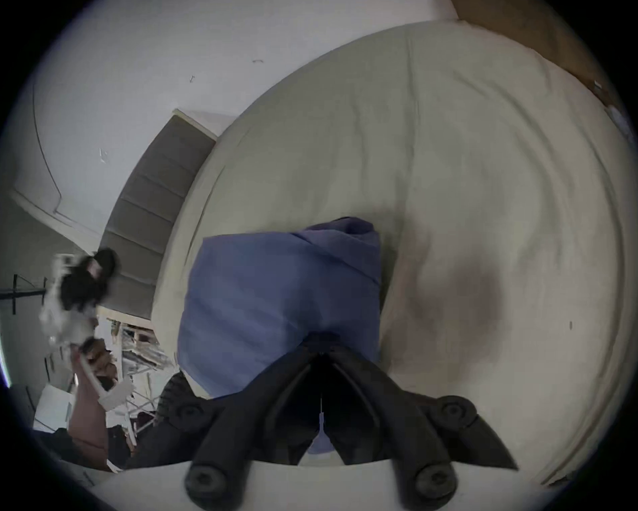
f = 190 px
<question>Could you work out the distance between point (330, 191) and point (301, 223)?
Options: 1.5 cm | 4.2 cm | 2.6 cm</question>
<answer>4.2 cm</answer>
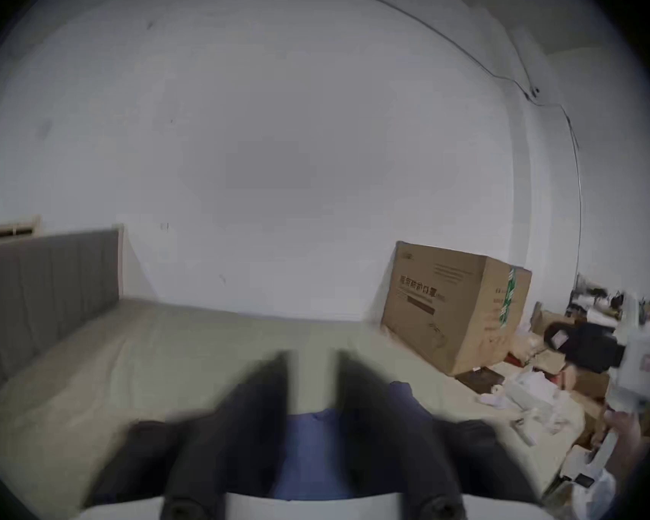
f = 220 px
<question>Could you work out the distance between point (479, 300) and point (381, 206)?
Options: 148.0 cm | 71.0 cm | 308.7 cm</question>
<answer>71.0 cm</answer>
